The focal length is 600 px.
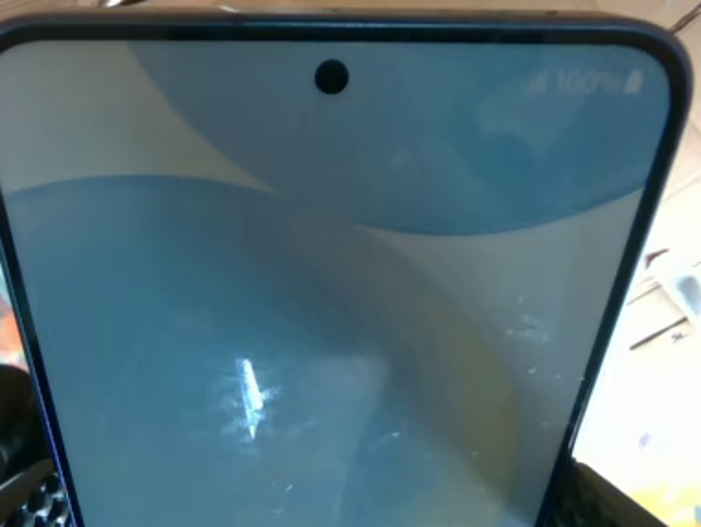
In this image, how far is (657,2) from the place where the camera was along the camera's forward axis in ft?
2.51

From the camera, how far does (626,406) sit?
3.607 feet

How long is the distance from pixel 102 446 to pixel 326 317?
3.6 cm

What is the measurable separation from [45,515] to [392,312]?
64 millimetres

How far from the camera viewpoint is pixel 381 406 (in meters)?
0.08

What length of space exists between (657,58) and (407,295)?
0.04m

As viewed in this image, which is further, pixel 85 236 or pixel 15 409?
pixel 15 409

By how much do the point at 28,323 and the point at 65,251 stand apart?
1.1cm

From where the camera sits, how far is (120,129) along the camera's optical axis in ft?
0.20

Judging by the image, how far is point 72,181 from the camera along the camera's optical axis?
0.208 feet

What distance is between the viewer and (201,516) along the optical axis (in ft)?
0.28

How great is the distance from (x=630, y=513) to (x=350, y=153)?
5.8 cm

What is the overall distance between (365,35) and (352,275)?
0.03m

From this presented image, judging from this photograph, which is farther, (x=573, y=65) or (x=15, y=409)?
(x=15, y=409)

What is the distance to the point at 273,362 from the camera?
0.247 ft

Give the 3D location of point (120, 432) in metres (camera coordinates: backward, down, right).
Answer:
(-0.077, 0.023, -0.031)

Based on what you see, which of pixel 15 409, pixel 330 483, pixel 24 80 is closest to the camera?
pixel 24 80

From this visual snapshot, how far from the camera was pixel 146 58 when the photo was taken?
6.0cm

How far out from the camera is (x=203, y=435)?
0.08 meters

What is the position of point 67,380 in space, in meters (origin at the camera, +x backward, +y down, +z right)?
(-0.073, 0.015, -0.036)

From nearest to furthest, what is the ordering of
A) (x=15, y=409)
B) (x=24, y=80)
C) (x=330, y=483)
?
(x=24, y=80) < (x=330, y=483) < (x=15, y=409)

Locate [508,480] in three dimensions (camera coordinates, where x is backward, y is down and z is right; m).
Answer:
(-0.088, 0.031, 0.023)
